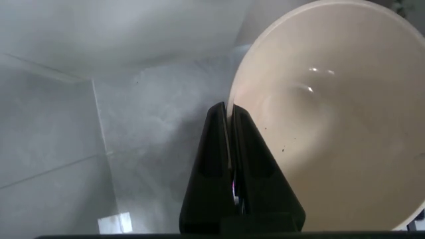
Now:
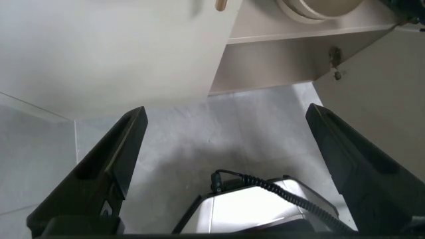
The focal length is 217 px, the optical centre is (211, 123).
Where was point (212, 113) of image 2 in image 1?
[237, 66]
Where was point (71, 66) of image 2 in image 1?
[66, 14]
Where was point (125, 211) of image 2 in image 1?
[150, 169]
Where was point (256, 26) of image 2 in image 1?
out of view
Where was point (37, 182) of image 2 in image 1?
[62, 143]
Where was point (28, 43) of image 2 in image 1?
out of view
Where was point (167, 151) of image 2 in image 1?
[188, 109]
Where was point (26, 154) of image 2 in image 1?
[45, 117]
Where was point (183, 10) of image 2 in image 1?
out of view
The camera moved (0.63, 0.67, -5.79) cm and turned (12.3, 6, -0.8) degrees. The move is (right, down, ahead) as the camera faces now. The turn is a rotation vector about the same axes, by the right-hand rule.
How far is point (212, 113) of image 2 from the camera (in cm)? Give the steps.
Same point in image 1: (237, 66)
Lens distortion: small
Without the rotation = (237, 66) rotated by (-12.3, -6, 0.8) degrees = (214, 114)
Parallax in x = 214 - 212 = 2 px, too small to triangulate
Estimated depth ≈ 76.2 cm
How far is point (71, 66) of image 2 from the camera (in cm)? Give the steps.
Same point in image 1: (66, 14)
Lens distortion: small
Without the rotation = (66, 14) rotated by (-12.3, -6, 0.8) degrees = (46, 60)
Parallax in x = 46 - 71 = -25 px
Pixels from centre = 46 - 211 = -165 px
Depth = (focal length × move right - pixels from centre × move ahead) / parallax = (217 × 0.63 - (-165) × (-5.79)) / (-25) = (136.71 - 955.35) / (-25) = -818.64 / (-25) = 32.7 cm
